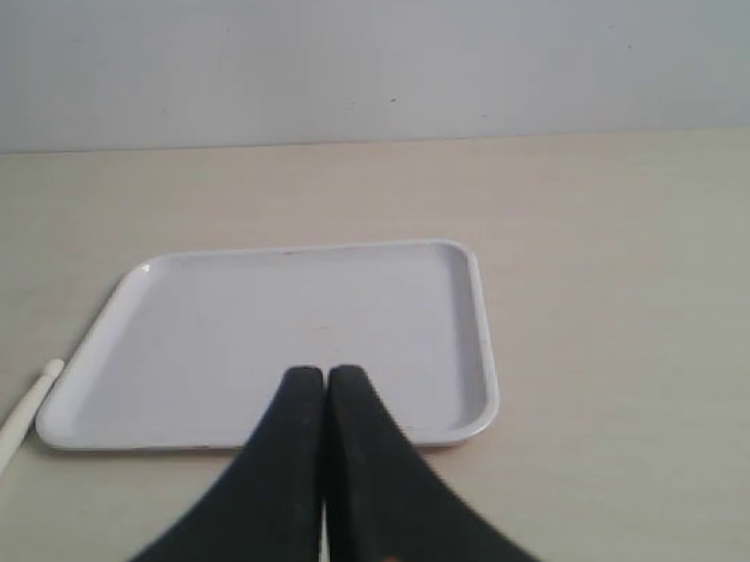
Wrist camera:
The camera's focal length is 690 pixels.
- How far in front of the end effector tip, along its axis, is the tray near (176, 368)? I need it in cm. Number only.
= 27.8
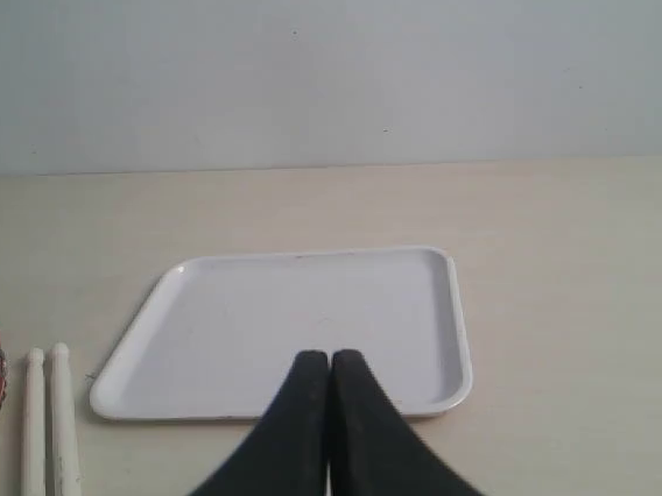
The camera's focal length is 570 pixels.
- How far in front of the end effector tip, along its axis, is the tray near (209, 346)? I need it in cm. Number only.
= 28.4
